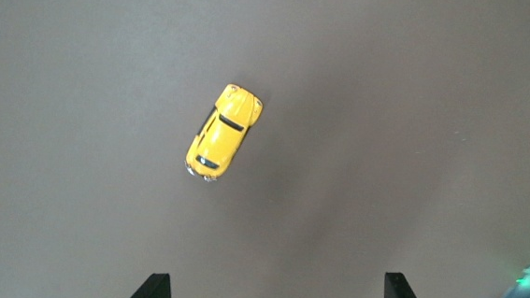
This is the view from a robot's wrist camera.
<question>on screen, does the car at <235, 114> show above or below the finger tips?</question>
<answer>In the shot, the car at <235, 114> is above the finger tips.</answer>
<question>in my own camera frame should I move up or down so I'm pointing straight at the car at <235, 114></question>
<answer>Should be up.</answer>
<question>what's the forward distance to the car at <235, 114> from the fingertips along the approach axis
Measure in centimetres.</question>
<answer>Approximately 23.1 centimeters.</answer>
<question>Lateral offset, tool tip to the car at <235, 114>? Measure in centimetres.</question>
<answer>It's 6.1 centimeters to the left.</answer>
